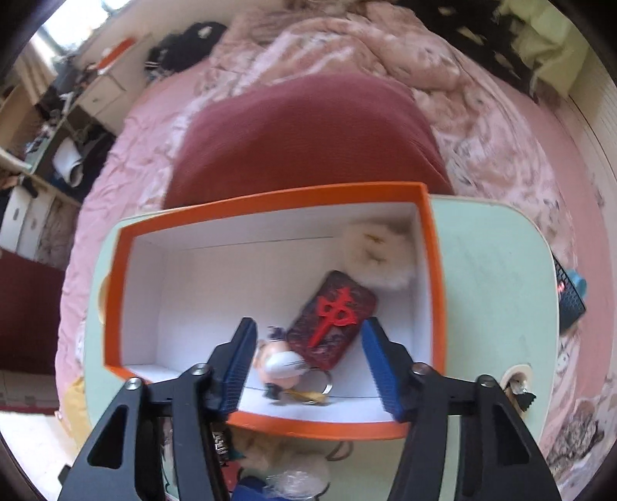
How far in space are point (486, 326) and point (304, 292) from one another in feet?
0.464

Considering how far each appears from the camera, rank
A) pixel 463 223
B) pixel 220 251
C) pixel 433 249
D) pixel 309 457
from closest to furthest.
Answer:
pixel 433 249, pixel 309 457, pixel 463 223, pixel 220 251

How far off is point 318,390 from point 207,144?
240mm

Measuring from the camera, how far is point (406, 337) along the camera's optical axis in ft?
0.462

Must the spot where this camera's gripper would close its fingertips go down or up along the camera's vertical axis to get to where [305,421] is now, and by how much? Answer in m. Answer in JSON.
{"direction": "down", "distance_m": 0.047}

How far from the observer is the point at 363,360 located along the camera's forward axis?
0.146m

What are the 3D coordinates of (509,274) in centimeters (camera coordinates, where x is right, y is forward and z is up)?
(16.2, 13.9, -1.0)

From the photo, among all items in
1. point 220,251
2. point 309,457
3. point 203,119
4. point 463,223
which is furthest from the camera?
point 203,119

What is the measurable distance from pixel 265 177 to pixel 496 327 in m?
0.220

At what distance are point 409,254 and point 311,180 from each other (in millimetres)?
94

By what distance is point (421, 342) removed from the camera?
11.8cm

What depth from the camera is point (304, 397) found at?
0.135 m

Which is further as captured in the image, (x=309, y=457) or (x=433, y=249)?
(x=309, y=457)

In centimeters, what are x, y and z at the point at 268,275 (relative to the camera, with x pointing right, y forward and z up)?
(-3.0, 17.8, -1.1)

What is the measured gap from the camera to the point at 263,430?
9.2 cm

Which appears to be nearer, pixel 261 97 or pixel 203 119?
pixel 261 97

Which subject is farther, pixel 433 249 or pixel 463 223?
pixel 463 223

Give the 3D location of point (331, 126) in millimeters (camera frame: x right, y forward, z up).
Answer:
(19, 169, 109)

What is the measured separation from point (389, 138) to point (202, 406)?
8.04 inches

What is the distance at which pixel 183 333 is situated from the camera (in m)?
0.184

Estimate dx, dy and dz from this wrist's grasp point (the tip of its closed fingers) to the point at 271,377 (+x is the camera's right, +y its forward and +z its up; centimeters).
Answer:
(-2.3, 0.3, -3.5)

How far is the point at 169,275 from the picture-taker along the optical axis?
0.671 feet

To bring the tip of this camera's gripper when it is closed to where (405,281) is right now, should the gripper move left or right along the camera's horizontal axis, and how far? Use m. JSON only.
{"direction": "right", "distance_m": 0.057}

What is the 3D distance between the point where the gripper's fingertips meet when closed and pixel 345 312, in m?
0.025

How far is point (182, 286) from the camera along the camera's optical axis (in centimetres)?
19.7

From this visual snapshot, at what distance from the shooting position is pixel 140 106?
0.706 meters

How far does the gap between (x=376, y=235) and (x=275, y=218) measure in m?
0.064
